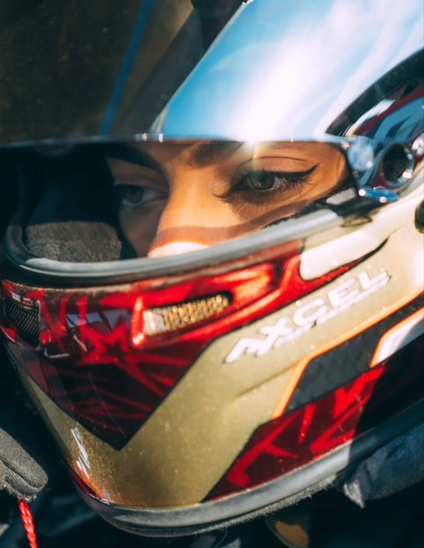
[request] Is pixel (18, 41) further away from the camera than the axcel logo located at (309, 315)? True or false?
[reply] true
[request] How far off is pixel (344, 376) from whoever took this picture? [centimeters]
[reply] 40.7 centimeters
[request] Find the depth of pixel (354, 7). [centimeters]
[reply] 40.3 centimeters
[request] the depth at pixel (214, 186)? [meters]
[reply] 0.436 meters
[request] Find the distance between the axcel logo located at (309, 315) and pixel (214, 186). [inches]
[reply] 3.1 inches
